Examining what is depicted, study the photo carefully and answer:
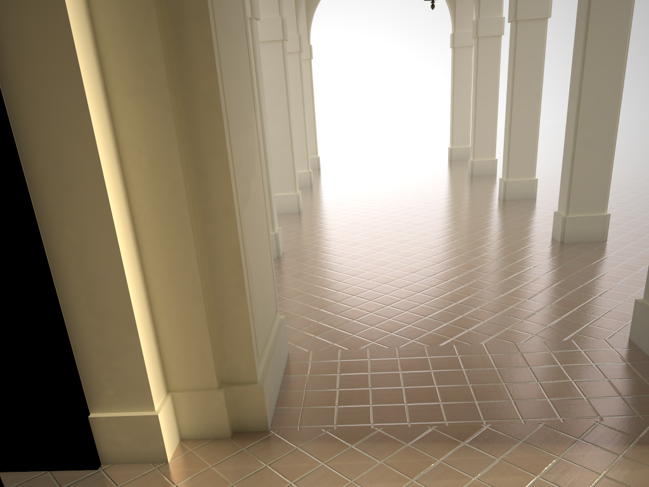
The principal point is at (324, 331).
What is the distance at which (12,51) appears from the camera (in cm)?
319

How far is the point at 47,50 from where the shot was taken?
3177 mm

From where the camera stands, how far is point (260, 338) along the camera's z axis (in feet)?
15.1

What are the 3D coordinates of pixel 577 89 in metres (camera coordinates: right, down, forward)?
(3.74, -3.60, 8.22)

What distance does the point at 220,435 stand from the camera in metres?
4.49

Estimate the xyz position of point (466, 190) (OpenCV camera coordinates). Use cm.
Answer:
(357, -356, 1399)

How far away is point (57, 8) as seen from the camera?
10.1 feet

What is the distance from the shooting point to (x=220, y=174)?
380 cm

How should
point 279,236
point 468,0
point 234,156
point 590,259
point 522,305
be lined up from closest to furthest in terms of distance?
point 234,156 → point 522,305 → point 590,259 → point 279,236 → point 468,0

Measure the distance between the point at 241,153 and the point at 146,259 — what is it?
1066 mm

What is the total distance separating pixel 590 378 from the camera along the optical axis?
4.97 m

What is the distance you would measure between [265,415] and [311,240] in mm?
6311

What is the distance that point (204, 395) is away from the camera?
4.35 meters

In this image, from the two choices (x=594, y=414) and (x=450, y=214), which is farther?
(x=450, y=214)

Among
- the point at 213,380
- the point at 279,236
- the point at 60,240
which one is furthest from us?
the point at 279,236

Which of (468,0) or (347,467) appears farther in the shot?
(468,0)

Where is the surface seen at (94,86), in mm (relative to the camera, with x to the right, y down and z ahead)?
(-1398, -1489, 3368)

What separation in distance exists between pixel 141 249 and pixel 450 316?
12.5 ft

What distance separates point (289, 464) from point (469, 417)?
1.53 metres

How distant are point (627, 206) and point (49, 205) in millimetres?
11026

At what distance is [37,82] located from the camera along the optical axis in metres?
3.25

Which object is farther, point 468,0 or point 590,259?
point 468,0

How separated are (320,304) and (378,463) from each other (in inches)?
136
